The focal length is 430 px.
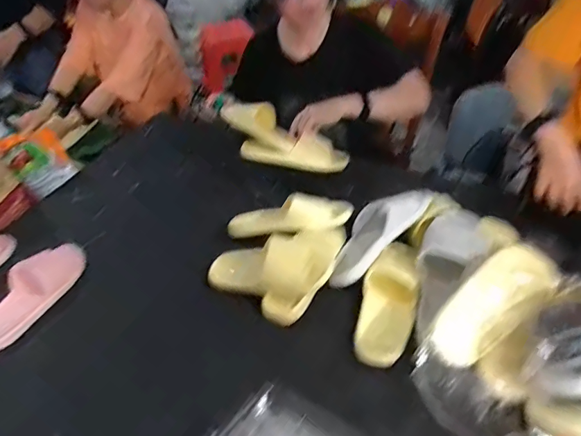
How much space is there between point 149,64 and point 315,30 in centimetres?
65.2

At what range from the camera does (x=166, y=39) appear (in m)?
1.50

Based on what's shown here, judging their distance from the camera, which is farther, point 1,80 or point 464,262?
point 1,80

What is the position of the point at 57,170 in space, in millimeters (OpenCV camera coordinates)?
(-615, -126, 1124)

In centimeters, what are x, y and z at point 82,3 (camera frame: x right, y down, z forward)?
(-67.7, -70.0, 138.6)

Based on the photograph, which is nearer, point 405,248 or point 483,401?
point 483,401

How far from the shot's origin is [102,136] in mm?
1457

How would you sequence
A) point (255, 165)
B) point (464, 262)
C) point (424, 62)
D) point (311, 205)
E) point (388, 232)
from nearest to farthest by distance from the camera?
point (464, 262)
point (388, 232)
point (311, 205)
point (255, 165)
point (424, 62)

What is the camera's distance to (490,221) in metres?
0.86

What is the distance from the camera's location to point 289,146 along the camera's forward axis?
1.00m

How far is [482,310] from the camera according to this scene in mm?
629

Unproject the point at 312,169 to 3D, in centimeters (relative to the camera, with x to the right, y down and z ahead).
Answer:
(5.1, -11.5, 99.7)

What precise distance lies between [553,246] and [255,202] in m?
0.67

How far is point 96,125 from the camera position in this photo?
4.687 ft

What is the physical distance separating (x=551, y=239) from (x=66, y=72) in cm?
150.2

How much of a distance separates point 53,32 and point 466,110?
158.5 cm

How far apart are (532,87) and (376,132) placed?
0.34 m

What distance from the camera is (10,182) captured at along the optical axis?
1.00 m

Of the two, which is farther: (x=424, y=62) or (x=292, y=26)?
(x=424, y=62)

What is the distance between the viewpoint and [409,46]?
150.2 centimetres

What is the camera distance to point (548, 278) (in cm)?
67.2

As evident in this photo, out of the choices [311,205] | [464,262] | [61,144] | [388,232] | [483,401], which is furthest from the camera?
[61,144]

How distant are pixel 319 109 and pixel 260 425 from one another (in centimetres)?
69.3
